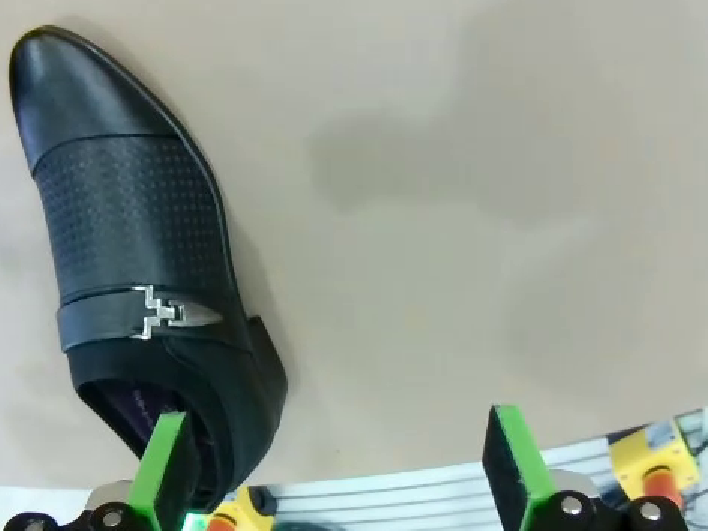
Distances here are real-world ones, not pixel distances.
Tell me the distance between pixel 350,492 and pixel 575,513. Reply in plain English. From pixel 350,492 to pixel 575,513 it is 57.0 centimetres.
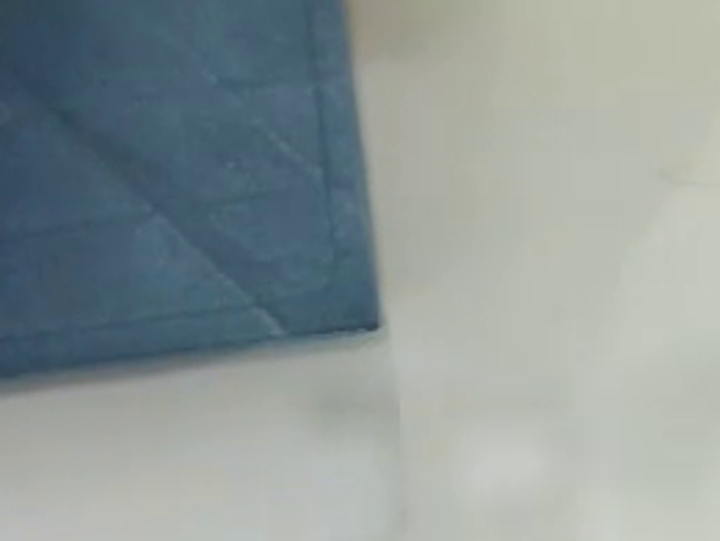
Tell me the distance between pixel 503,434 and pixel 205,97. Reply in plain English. From pixel 503,434 to pixel 205,97 it is 14.9 centimetres.
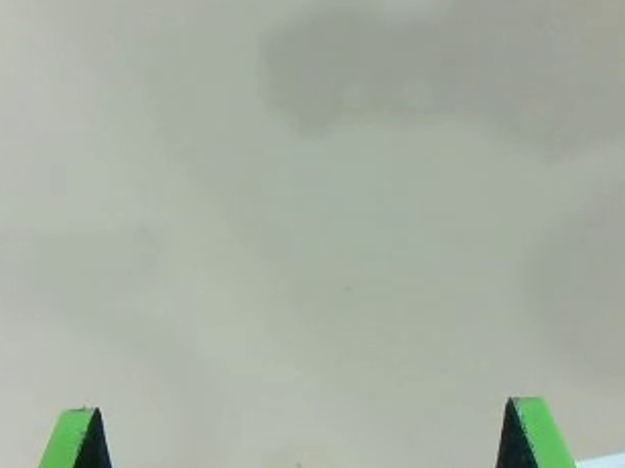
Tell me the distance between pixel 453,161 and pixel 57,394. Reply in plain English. From pixel 453,161 to pixel 57,394 it is 25.3 centimetres.
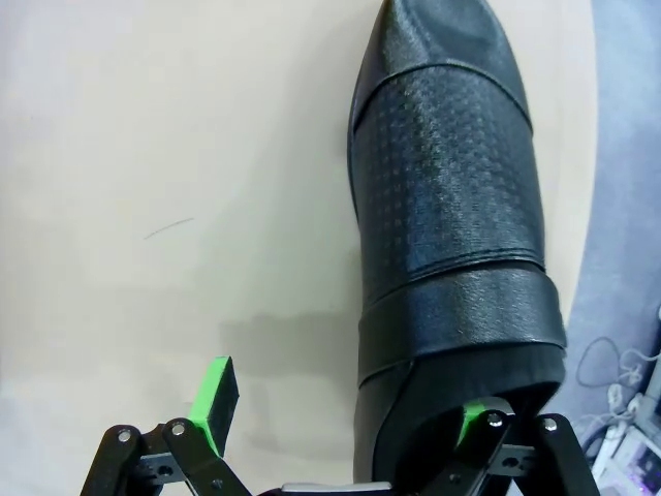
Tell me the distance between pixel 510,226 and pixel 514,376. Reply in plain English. From pixel 510,226 to pixel 514,376 it is 4.7 centimetres.
